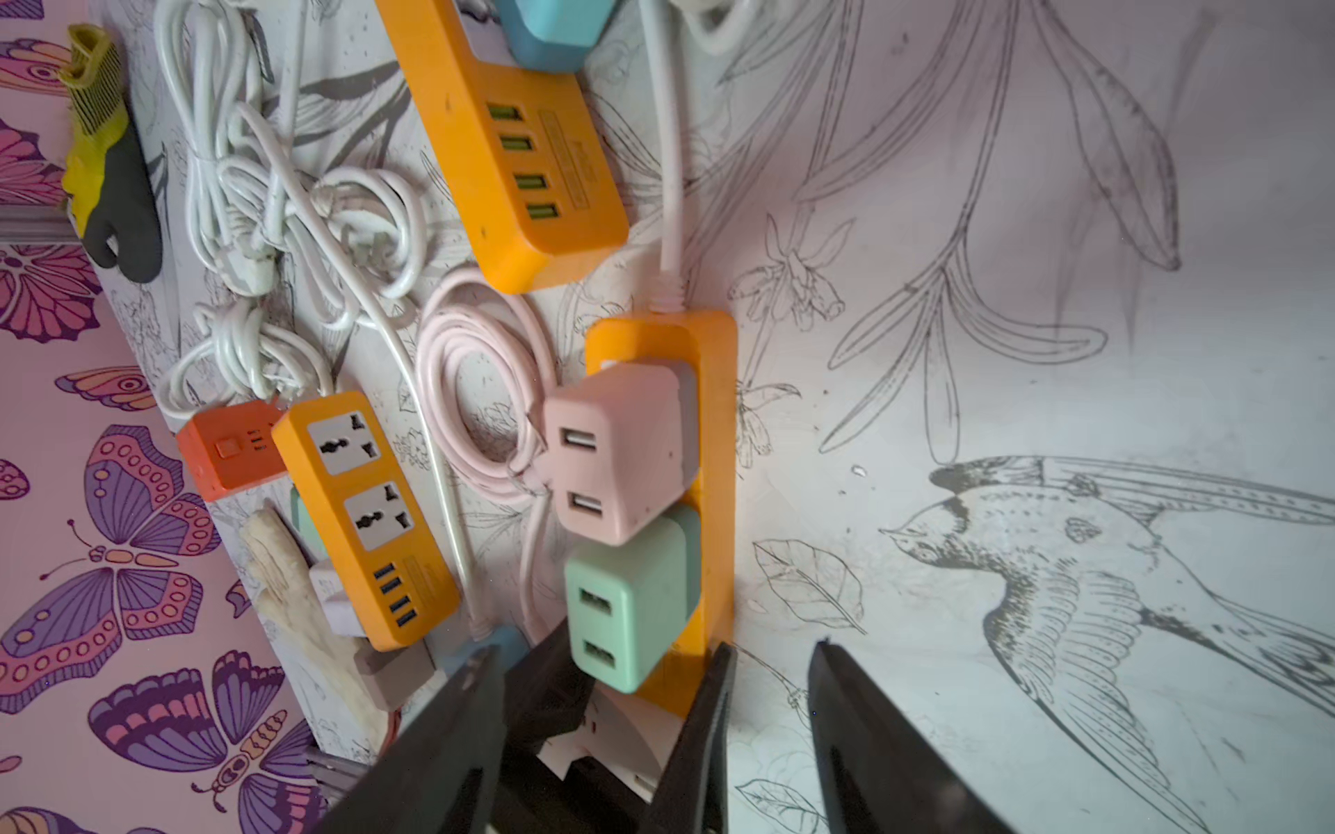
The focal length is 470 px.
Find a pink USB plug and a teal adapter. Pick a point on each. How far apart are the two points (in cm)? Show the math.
Pink USB plug: at (619, 421), depth: about 11.3 cm
Teal adapter: at (553, 30), depth: about 14.8 cm
Gap in the image plane: about 11.7 cm
Depth gap = 14.8 - 11.3 = 3.5 cm
Distance = sqrt(gap in the image plane^2 + depth gap^2) = sqrt(11.7^2 + 3.5^2) = 12.2 cm
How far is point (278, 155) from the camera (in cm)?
23.0
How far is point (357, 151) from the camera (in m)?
0.263
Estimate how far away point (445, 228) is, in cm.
24.4
